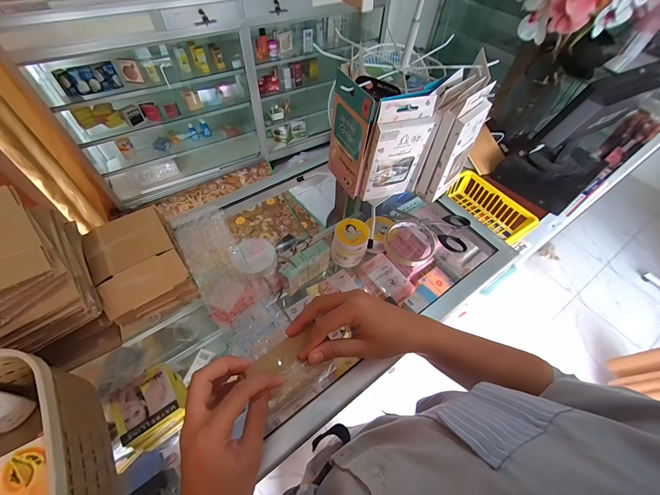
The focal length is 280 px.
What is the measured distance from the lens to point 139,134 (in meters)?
1.49

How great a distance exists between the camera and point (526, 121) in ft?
3.29

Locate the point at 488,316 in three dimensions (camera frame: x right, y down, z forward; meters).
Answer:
(1.064, 0.457, 1.869)

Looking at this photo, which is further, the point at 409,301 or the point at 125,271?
the point at 409,301

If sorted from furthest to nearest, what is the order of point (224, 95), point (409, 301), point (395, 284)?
point (224, 95) → point (395, 284) → point (409, 301)

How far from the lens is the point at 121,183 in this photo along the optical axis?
1.63 metres

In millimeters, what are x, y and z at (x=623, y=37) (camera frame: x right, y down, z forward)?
(940, -673, 893)

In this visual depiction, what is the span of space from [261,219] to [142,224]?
54.65 inches

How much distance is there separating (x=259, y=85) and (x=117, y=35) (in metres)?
0.69

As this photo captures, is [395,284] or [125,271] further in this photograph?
[395,284]

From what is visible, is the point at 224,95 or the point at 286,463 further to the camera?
the point at 224,95

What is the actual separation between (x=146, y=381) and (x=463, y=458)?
18.69 inches

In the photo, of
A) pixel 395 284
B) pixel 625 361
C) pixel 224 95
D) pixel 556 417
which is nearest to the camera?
pixel 556 417

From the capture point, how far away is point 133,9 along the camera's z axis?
112.6 centimetres

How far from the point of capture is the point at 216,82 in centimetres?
152.9

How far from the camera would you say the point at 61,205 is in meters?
0.99

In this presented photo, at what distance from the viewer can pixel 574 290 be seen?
5.095ft

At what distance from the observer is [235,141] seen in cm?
203.3

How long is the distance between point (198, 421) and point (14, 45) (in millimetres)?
1591

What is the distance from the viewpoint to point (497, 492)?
7.09 inches

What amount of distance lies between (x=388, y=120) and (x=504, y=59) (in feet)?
7.97

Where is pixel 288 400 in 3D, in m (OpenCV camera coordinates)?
(-0.044, 0.159, 0.292)

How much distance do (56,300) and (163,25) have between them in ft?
4.68
